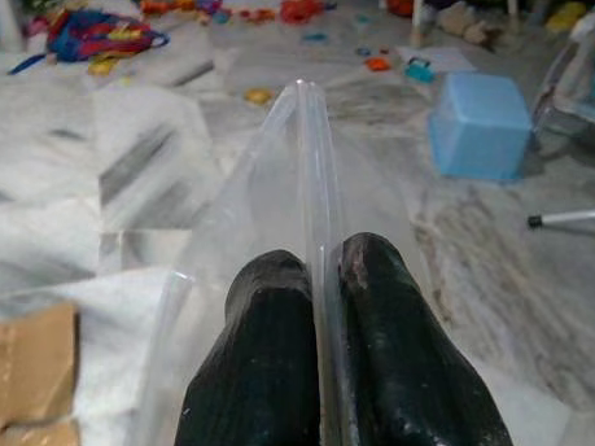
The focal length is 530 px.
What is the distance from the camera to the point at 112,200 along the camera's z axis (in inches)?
49.27

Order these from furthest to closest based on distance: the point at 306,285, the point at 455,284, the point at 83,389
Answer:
the point at 455,284 > the point at 83,389 > the point at 306,285

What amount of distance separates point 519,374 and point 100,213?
0.965 m

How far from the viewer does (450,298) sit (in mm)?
1144

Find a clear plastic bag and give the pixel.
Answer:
(293,176)

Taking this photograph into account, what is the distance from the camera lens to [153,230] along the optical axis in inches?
47.05

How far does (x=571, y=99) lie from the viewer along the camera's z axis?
1440 millimetres

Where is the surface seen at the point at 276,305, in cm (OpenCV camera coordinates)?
(-0.3, 1.2, 7.5)

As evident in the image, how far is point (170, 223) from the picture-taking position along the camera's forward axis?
1.214m

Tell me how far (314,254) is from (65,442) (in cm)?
91.7

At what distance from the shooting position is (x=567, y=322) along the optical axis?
1.134 m

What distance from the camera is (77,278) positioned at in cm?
107.4

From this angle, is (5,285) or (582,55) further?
(582,55)

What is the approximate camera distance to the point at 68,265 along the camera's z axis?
1097mm

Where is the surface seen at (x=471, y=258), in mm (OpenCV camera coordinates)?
(406, 83, 1240)

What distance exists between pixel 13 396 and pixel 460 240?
1.004 m

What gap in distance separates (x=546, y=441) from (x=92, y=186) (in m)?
1.116

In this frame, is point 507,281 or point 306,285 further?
point 507,281
